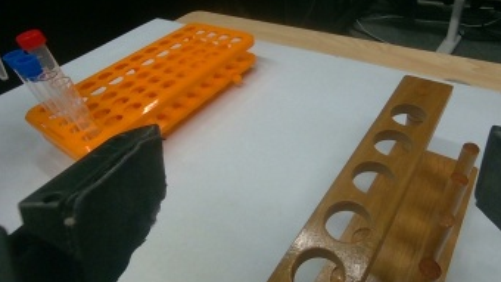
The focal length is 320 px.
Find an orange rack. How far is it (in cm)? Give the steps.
Pixel: (149, 90)
Edges: (56, 144), (252, 39)
Apparent size = √((252 - 56)² + (144 - 39)²) = 222 px
True size ≈ 23.8 cm
Depth = focal length · true size / apparent size = 320 · 23.8 / 222 = 34.3 cm
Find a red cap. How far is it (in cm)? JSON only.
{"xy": [30, 40], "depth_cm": 29.7}
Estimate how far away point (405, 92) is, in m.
0.225
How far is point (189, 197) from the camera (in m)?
0.283
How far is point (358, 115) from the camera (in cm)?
34.1
